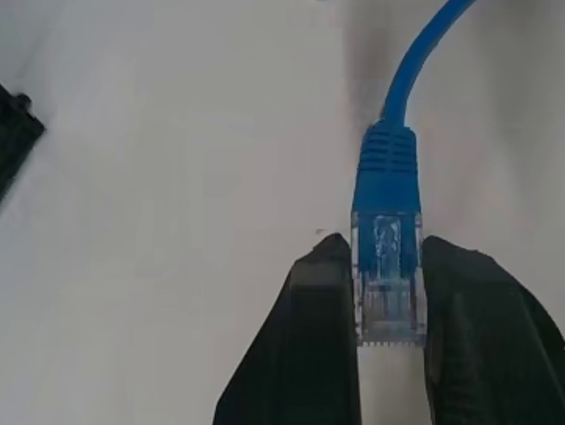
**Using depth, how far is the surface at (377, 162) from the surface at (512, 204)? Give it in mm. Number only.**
77

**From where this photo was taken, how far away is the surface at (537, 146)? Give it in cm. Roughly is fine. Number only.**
17

